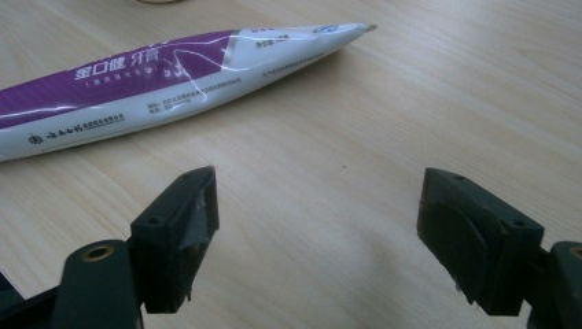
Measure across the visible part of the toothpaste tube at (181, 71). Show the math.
Real size ≈ 3.6 cm
Edge pixels: (173, 40), (193, 115)
Apparent size = sqrt((193 - 173)^2 + (115 - 40)^2) = 78 px
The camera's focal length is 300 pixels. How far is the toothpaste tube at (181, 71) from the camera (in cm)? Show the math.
Depth = focal length * real size / apparent size = 300 * 3.6 / 78 = 13.8 cm
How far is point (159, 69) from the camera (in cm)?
13.9
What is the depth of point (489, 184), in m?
0.138
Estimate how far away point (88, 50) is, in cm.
18.3
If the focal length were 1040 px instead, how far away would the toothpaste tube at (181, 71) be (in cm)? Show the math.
Depth = focal length * real size / apparent size = 1040 * 3.6 / 78 = 48.0 cm
